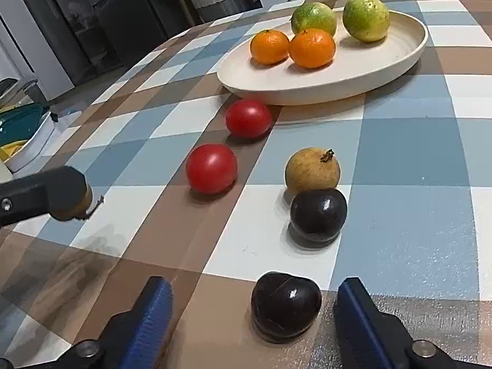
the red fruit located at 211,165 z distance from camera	20.3 cm
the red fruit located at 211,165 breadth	3.3 cm
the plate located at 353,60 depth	29.2 cm
